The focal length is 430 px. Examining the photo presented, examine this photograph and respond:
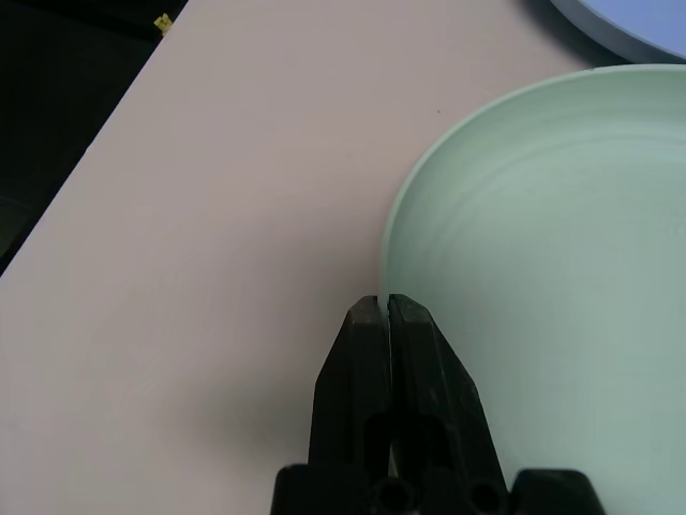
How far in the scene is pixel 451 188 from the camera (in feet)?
0.59

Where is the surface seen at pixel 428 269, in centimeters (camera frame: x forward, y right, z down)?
(17.3, 3.5, 0.4)

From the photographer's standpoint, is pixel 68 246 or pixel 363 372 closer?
pixel 363 372

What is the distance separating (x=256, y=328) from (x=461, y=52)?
0.437 ft

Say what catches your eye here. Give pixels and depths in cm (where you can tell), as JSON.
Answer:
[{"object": "green plate", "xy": [556, 236], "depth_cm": 17.5}, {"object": "blue plate", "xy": [632, 16]}]

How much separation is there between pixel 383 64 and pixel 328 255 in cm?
8.3

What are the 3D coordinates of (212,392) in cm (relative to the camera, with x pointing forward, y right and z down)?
(13.3, -4.1, 4.2)

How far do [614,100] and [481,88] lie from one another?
0.203 ft

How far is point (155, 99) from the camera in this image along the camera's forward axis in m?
0.17

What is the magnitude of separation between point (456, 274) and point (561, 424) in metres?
0.07

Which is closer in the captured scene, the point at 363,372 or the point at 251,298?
the point at 363,372

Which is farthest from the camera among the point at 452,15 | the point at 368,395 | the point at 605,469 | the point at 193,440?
the point at 452,15

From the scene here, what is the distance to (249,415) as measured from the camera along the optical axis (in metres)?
0.13

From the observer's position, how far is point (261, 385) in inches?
5.22

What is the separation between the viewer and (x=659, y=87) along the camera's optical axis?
0.562ft

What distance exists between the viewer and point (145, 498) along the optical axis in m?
0.13

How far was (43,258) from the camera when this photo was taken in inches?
6.12

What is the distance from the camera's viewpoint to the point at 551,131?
0.18 m
